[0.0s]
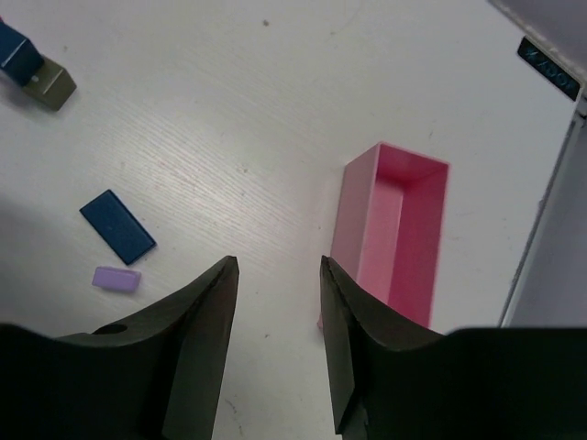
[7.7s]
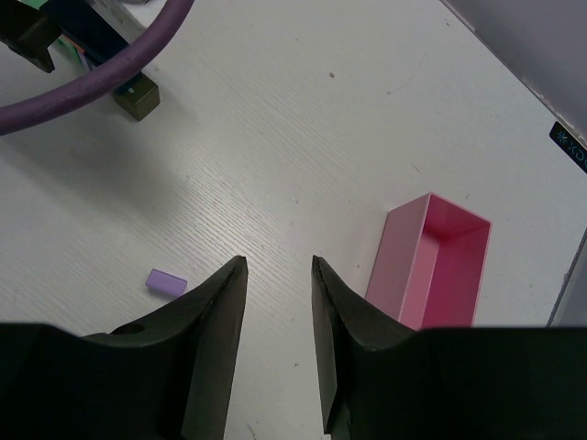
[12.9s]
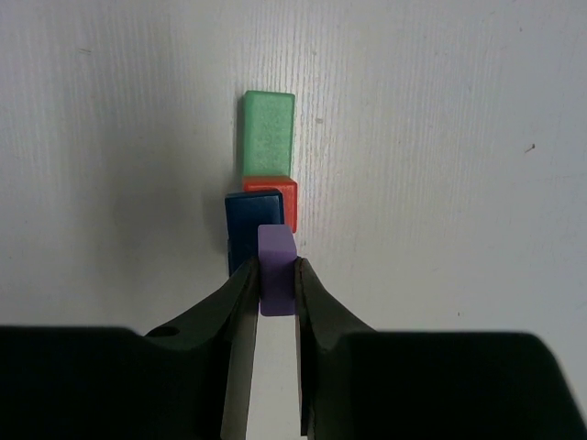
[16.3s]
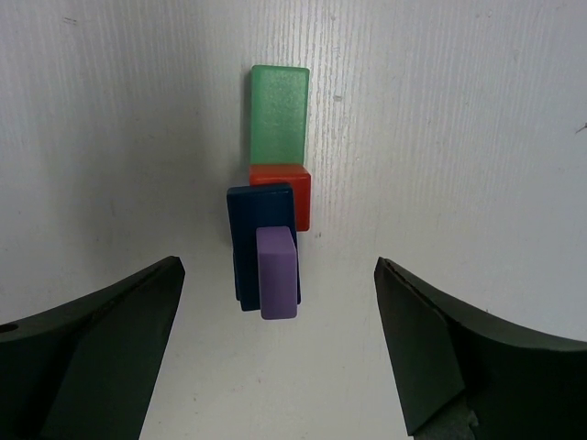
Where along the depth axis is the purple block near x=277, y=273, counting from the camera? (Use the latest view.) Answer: 0.141 m
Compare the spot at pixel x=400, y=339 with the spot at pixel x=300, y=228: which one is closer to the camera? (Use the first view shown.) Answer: The spot at pixel x=400, y=339
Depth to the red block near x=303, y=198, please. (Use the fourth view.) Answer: 0.177 m
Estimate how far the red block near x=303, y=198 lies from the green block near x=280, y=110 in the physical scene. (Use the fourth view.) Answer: 0.052 m
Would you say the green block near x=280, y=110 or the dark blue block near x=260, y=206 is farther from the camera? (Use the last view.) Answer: The green block
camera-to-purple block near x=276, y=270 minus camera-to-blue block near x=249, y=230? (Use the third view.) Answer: -0.048 m
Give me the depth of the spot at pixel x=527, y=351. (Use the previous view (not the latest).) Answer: 0.033 m
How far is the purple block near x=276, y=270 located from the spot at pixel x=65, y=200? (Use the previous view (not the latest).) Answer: 0.176 m
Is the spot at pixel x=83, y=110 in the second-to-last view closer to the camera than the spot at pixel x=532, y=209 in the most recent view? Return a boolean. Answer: True
